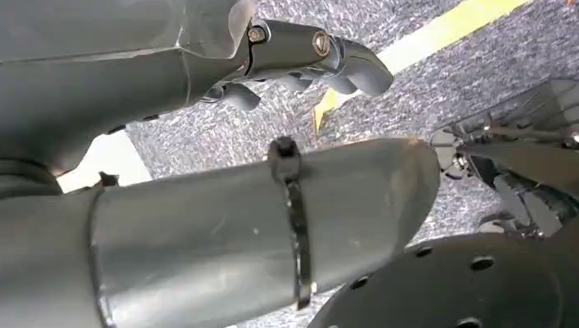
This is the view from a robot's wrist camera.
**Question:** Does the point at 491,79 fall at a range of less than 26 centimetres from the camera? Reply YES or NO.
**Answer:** NO

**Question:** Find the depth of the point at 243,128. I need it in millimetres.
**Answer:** The point at 243,128 sits about 852 millimetres away.

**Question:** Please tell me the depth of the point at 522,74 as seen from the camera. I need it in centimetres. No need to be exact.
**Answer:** I'd estimate 52 centimetres.

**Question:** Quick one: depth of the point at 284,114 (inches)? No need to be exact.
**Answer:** 31 inches.

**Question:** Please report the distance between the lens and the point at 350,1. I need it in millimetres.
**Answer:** The camera is 626 millimetres from the point at 350,1.

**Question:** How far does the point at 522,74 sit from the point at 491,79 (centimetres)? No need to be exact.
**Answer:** It comes to 4 centimetres.

